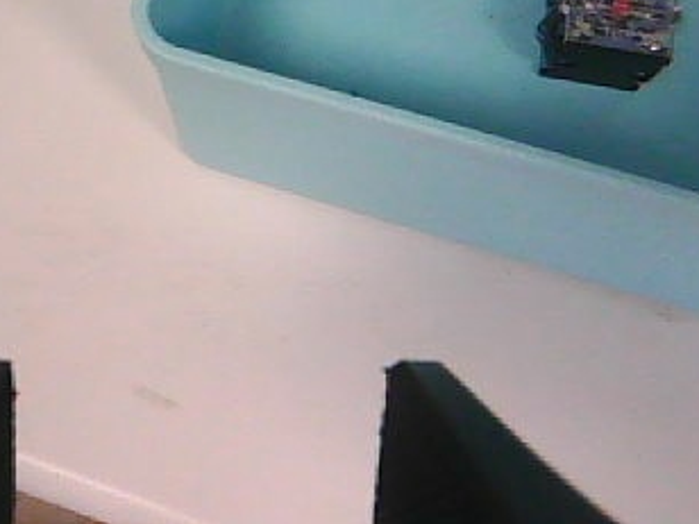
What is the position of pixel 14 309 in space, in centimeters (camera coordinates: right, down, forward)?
(-10.3, 1.5, 33.7)

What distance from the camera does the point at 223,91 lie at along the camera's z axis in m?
0.271

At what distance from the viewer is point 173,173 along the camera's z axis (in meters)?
0.354

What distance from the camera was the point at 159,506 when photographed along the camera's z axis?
329 mm

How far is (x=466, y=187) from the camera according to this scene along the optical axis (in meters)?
0.295

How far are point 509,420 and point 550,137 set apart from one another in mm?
92

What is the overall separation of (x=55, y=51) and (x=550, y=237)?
17.0cm

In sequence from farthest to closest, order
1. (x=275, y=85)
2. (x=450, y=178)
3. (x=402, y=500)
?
(x=450, y=178)
(x=275, y=85)
(x=402, y=500)

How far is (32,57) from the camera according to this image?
0.358 metres

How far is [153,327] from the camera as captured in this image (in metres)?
0.341

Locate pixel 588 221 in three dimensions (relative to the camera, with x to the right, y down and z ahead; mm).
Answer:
(61, -11, 295)

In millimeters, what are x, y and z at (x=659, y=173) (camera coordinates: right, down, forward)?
(97, -29, 369)

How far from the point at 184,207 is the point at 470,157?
0.381 ft

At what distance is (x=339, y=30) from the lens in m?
0.368

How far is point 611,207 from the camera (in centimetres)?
27.9

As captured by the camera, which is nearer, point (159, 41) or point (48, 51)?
point (159, 41)

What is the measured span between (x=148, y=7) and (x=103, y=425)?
13.4 centimetres

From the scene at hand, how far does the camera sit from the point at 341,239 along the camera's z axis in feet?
1.165

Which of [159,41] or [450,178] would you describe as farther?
[450,178]

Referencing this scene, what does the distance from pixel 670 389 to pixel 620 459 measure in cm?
2.7

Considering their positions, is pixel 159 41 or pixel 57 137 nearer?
pixel 159 41

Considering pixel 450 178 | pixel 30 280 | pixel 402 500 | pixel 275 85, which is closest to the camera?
pixel 402 500

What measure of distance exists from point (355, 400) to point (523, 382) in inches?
2.02
